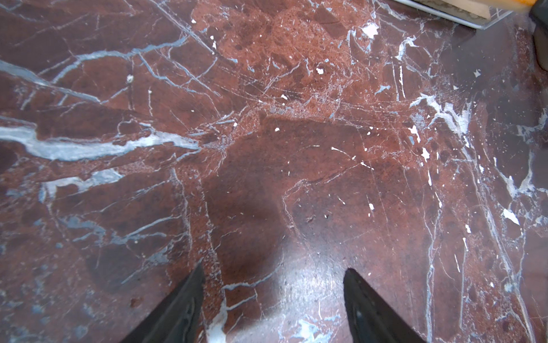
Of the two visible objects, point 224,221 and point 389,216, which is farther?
point 389,216

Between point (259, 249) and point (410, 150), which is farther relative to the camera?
point (410, 150)

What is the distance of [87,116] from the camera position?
0.11 m

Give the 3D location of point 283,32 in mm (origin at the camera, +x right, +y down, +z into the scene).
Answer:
(9, -106, 158)

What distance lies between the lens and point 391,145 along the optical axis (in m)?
0.17

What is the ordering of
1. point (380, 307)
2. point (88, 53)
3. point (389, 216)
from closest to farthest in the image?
point (380, 307) < point (88, 53) < point (389, 216)

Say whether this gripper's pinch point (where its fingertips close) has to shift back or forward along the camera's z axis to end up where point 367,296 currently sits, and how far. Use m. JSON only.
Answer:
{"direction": "back", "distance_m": 0.021}

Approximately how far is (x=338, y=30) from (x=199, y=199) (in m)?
0.18

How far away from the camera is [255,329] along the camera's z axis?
0.12m

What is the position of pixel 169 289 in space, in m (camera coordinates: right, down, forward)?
(-0.060, 0.064, 0.111)

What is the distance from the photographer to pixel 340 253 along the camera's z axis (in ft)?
0.48

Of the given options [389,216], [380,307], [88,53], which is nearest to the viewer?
[380,307]

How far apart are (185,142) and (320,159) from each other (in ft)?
0.32

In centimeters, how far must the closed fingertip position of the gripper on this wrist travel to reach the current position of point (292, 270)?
4.4

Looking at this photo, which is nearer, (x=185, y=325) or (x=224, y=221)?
(x=185, y=325)

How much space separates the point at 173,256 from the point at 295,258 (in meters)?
0.08

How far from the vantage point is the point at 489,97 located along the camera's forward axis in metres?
0.23

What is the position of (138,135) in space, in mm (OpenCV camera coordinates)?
(-82, -20, 117)

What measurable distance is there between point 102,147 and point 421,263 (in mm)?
251

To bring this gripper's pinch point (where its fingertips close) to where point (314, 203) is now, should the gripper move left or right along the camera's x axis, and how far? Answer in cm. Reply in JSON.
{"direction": "right", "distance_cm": 3.2}

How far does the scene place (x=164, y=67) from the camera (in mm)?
127

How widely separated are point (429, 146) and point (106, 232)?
26.6 centimetres

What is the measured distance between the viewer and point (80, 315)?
98mm

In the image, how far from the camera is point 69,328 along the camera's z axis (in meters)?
0.10

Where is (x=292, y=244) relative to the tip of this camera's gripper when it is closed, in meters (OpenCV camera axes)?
(0.014, -0.002, 0.042)

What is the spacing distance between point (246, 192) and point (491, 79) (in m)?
0.33

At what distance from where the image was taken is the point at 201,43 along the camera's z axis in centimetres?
13.7
